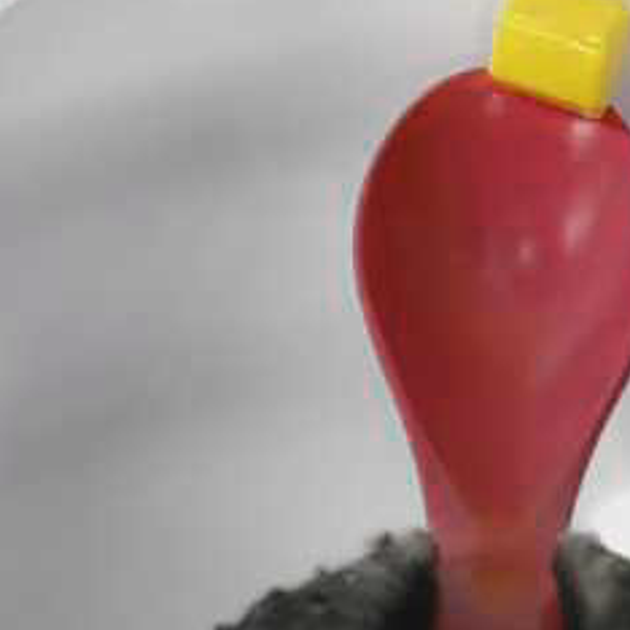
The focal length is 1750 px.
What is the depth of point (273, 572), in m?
0.254
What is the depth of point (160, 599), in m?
0.247
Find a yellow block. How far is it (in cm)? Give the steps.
Position in the image: (558, 41)
Opposite edges: (495, 20), (621, 59)
Size in pixels = sqrt((621 - 495)^2 + (59 - 20)^2) = 132 px
True size: about 1.5 cm
Distance from the camera = focal length * true size / size in pixels = 1750 * 1.5 / 132 = 19.9 cm
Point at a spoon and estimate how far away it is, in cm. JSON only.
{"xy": [502, 294], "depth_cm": 19.0}
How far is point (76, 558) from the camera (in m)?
0.241
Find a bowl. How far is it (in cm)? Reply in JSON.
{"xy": [82, 378], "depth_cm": 24.1}
